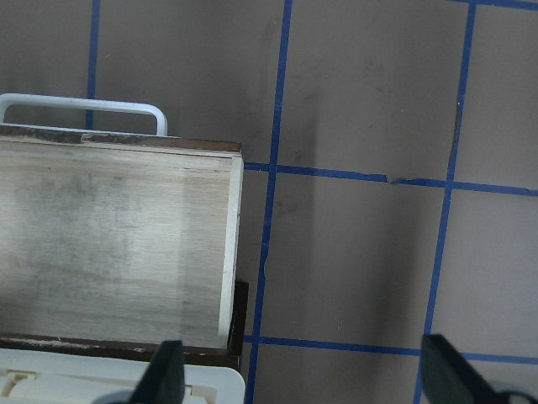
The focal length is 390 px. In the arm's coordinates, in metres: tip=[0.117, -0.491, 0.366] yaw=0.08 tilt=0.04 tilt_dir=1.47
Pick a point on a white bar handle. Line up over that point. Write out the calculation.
White bar handle: pixel (8, 100)
Going straight down, the gripper lands at: (278, 230)
Error right in the picture ≈ -0.261 m
Error up in the picture ≈ 0.149 m
Picture right, in the arm's axes = (cos(yaw), sin(yaw)) = (cos(0.08), sin(0.08)) = (0.997, 0.080)
Picture up, in the arm's axes = (-sin(yaw), cos(yaw)) = (-0.080, 0.997)
Move = error right × picture right + error up × picture up = -0.261 × (0.997, 0.080) + 0.149 × (-0.080, 0.997) = (-0.272, 0.128) m
Goal = tip + move = (0.117, -0.491) + (-0.272, 0.128) = (-0.155, -0.363) m
Length of the move = √((-0.272)² + 0.128²) = 0.301 m
Lined up to begin with (within 0.02 m)? 0.301 ≥ 0.02, so no
